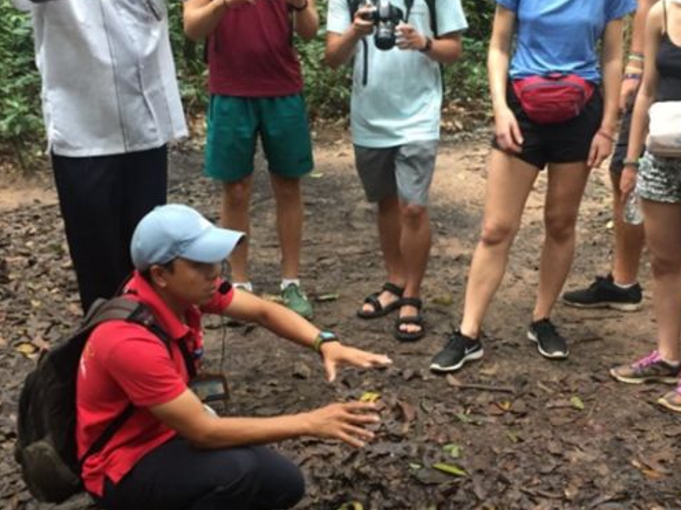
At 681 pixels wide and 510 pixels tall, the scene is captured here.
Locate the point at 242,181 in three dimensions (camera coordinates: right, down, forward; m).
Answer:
(-0.47, -0.35, 4.48)

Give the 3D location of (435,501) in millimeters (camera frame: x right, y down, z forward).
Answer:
(331, 853, 3216)

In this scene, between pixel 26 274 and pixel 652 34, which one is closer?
pixel 652 34

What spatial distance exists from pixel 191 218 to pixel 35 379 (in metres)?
0.74

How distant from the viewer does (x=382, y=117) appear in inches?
169

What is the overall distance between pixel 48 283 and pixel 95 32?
2.21m

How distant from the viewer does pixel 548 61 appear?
12.8 ft

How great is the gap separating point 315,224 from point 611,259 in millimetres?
1978

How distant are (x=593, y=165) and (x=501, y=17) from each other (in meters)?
0.76

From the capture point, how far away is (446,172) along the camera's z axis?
7.34 metres

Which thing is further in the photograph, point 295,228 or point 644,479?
point 295,228

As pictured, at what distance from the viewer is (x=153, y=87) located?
368 cm

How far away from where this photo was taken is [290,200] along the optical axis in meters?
4.59

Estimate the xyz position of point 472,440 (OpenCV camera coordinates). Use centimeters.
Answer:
(51, 72, 358)

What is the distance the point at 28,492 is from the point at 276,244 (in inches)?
110

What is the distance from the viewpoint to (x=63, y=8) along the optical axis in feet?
11.3

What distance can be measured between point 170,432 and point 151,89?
146 cm

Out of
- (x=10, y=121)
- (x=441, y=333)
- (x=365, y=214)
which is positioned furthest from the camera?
(x=10, y=121)

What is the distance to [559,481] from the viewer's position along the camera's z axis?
3348mm

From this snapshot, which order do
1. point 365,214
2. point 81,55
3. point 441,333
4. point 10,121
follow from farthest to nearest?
point 10,121, point 365,214, point 441,333, point 81,55

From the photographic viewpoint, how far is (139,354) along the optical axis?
2662mm

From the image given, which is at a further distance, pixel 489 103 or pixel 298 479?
pixel 489 103

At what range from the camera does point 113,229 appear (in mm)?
3739
